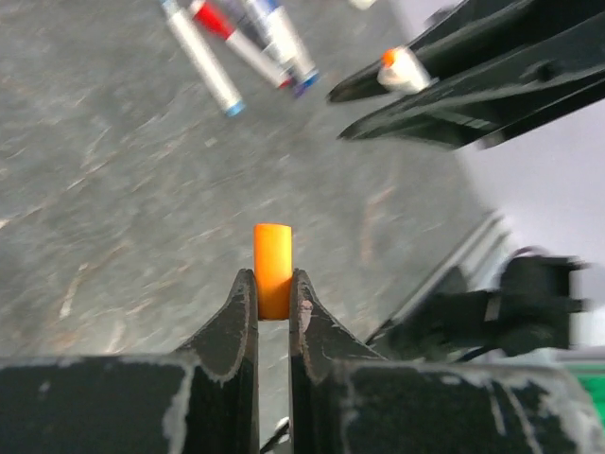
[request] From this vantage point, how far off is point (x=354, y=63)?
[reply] 52.2 cm
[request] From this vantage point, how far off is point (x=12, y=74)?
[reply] 23.8 cm
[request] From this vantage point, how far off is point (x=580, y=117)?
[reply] 59.7 cm
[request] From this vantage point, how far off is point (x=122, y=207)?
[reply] 26.6 cm
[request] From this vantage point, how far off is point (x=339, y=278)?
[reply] 39.8 cm
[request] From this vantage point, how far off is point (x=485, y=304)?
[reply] 43.8 cm
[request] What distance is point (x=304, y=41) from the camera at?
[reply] 45.9 cm
